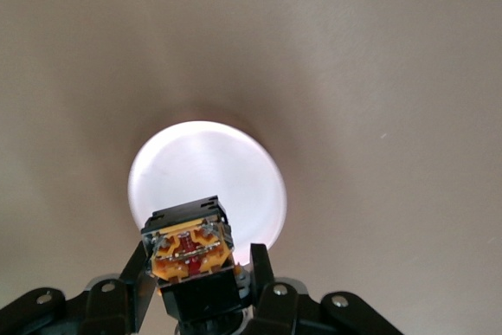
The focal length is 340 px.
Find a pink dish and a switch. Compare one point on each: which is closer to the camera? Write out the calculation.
Pink dish: pixel (208, 184), depth ≈ 39.3 cm
Switch: pixel (189, 250), depth ≈ 13.3 cm
Depths: 13.3 < 39.3
Closer: switch
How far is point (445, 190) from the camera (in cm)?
34.9
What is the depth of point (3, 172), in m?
0.451
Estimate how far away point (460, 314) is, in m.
0.375
